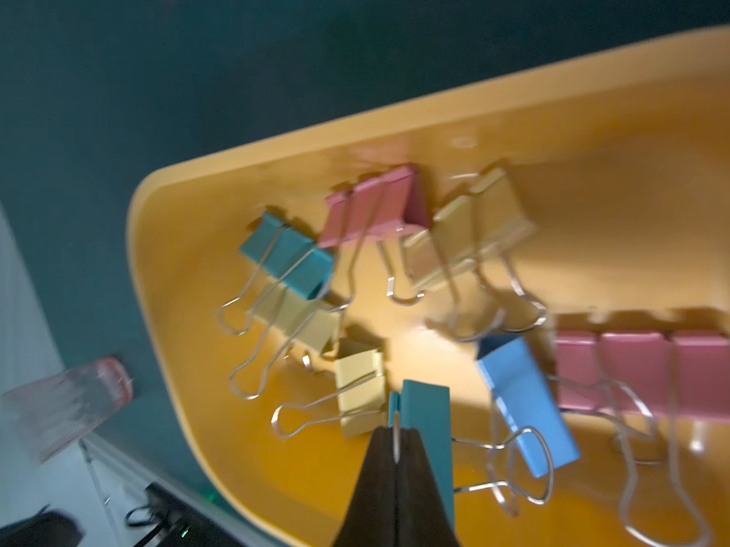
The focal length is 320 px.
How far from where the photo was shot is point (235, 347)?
0.187m

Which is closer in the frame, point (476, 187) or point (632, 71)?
point (632, 71)

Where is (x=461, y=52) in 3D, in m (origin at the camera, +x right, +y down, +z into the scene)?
(0.038, -0.081, 0.122)

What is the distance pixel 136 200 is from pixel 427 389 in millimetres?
143

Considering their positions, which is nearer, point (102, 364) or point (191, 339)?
point (191, 339)

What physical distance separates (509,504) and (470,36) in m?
0.185

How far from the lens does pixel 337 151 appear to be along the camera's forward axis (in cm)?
9.0

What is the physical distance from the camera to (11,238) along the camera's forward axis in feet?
1.481

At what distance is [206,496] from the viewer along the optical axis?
363mm

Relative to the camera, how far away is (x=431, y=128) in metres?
0.072

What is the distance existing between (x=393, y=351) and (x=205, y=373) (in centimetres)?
10.1

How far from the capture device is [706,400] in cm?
9.5

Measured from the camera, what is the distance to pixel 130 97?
0.239 metres

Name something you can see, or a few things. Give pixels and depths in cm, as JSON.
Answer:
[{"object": "yellow-orange storage box", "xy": [613, 153], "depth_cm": 10.3}, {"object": "teal clip", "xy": [424, 407], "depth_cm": 10.0}]

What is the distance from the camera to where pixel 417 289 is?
14.8cm

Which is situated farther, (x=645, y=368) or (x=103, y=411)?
(x=103, y=411)

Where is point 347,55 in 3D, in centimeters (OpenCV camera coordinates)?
(-0.7, -9.4, 14.6)

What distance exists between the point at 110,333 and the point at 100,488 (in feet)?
1.265
